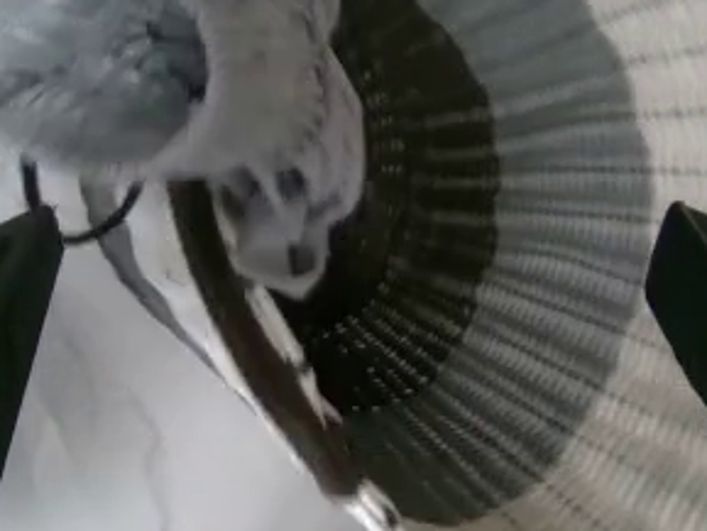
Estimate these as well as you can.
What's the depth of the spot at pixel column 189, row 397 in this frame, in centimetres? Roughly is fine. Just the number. 72
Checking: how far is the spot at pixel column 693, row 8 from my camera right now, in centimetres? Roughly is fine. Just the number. 43
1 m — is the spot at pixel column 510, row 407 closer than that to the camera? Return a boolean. True
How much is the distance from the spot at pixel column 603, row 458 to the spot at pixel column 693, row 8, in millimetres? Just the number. 282
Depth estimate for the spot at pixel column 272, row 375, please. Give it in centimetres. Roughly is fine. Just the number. 23
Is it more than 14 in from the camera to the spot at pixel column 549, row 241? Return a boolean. True
